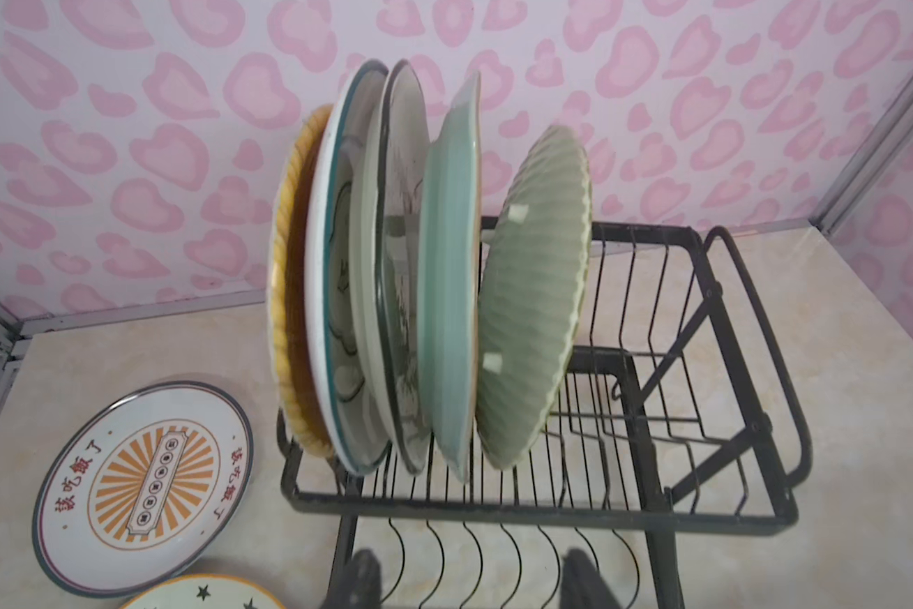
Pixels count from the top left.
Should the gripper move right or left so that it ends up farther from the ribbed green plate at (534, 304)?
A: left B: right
A
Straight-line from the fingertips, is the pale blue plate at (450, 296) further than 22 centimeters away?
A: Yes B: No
B
